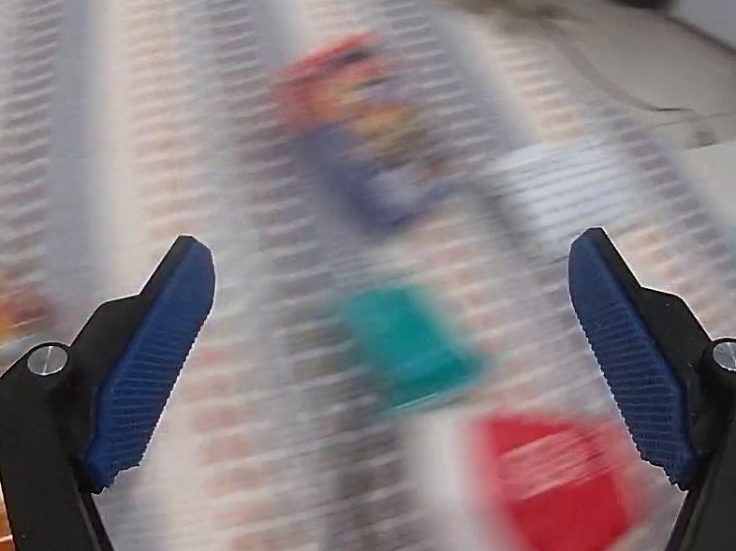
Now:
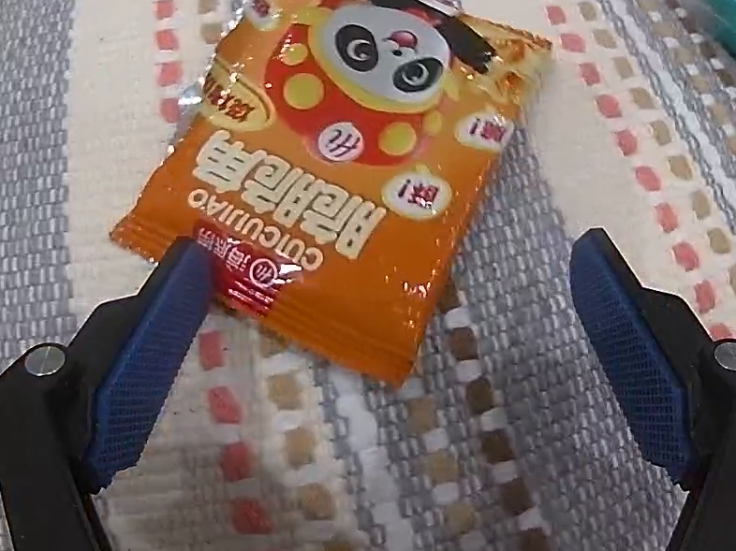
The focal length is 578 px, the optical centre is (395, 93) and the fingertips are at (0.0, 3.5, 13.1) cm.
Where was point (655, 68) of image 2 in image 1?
[282, 380]
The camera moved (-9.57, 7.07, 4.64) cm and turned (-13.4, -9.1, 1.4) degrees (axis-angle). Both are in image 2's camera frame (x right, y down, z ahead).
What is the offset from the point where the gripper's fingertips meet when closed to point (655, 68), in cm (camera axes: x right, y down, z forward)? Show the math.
In image 1: (282, 380)
Lens distortion: too large to triangulate
Estimated depth ≈ 17.6 cm
Right of the camera ≈ 8.5 cm
Down from the camera ≈ -0.8 cm
Offset = (right, down, depth) - fingertips = (8.5, -0.8, 17.6) - (0.0, 3.5, 13.1) = (8.5, -4.3, 4.5) cm
Is that point where the fingertips would close? no
